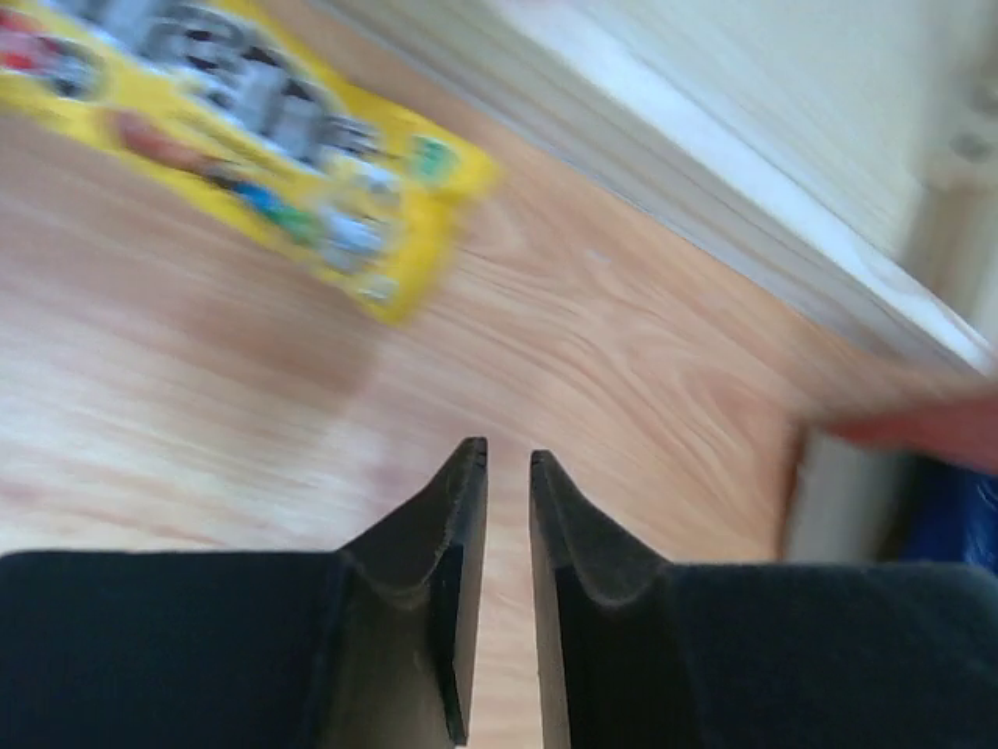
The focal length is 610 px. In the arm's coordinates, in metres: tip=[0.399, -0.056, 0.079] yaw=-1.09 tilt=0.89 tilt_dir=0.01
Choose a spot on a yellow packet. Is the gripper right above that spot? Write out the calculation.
Yellow packet: pixel (198, 92)
Spot straight below the gripper: (410, 412)
Error right in the picture ≈ -0.064 m
Error up in the picture ≈ 0.085 m
Picture right, in the arm's axes = (cos(yaw), sin(yaw)) = (cos(-1.09), sin(-1.09)) = (0.462, -0.887)
Picture up, in the arm's axes = (-sin(yaw), cos(yaw)) = (0.887, 0.462)
Move = error right × picture right + error up × picture up = -0.064 × (0.462, -0.887) + 0.085 × (0.887, 0.462) = (0.046, 0.096) m
Goal = tip + move = (0.399, -0.056) + (0.046, 0.096) = (0.445, 0.040) m
Length of the move = √(0.046² + 0.096²) = 0.106 m
Lined up (within 0.02 m)? 0.106 ≥ 0.02, so no
